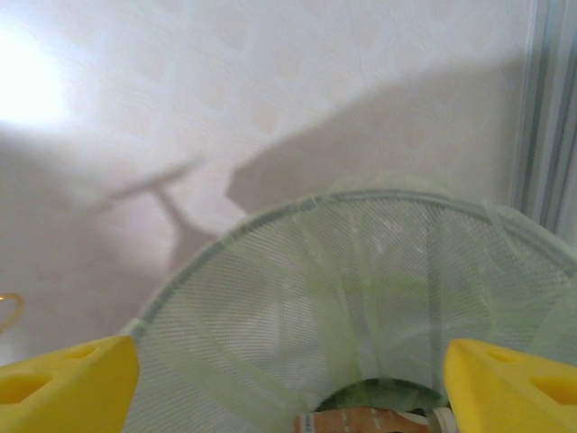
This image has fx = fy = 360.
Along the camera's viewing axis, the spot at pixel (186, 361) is 0.252 metres out.
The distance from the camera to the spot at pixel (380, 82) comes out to 0.296 metres.
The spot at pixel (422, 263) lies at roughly 0.271 metres from the camera.
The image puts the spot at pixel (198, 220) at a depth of 0.345 metres.
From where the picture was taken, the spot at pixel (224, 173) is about 0.319 metres away.
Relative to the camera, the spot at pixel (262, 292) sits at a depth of 0.302 metres.
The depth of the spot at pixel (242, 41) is 0.256 metres.
